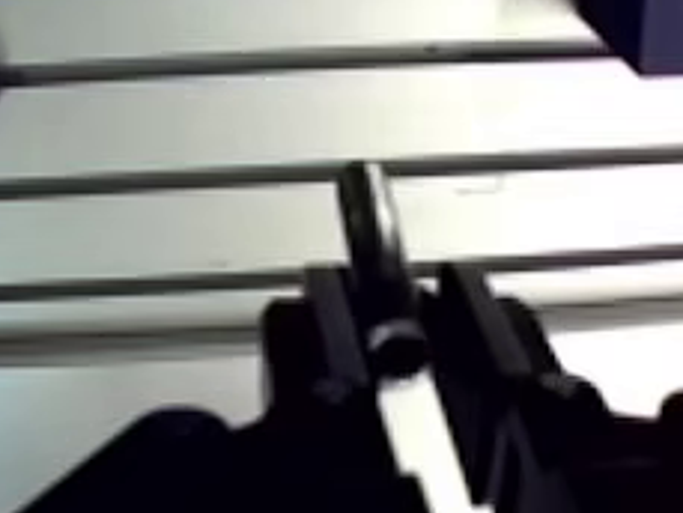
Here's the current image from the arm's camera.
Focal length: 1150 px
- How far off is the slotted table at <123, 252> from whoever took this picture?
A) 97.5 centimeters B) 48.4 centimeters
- B) 48.4 centimeters
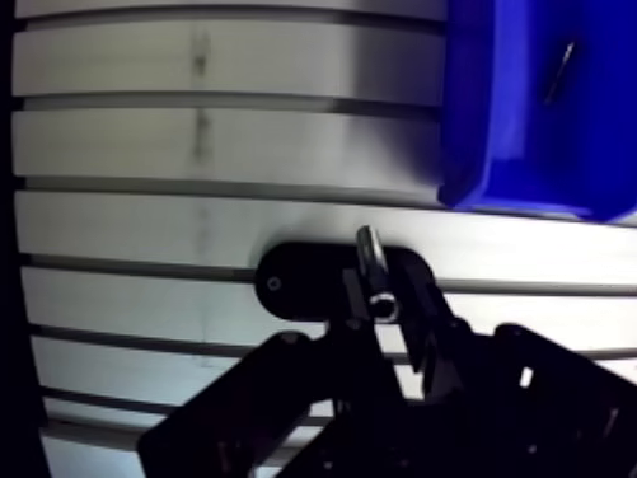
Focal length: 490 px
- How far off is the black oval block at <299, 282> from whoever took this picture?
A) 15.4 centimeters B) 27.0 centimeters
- B) 27.0 centimeters
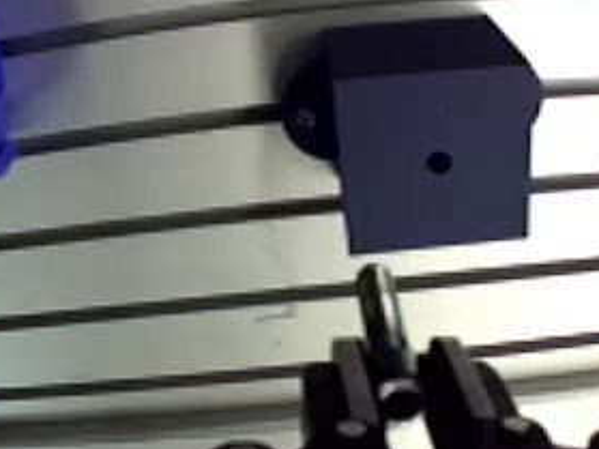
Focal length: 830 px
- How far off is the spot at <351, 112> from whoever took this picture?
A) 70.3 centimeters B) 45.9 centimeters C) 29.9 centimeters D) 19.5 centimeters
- C) 29.9 centimeters
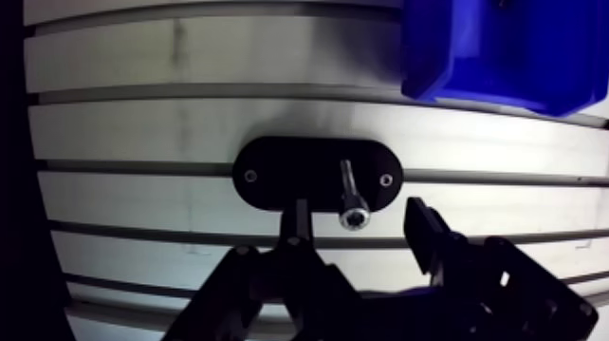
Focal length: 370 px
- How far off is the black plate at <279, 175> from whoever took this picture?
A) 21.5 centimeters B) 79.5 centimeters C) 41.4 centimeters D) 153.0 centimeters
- A) 21.5 centimeters
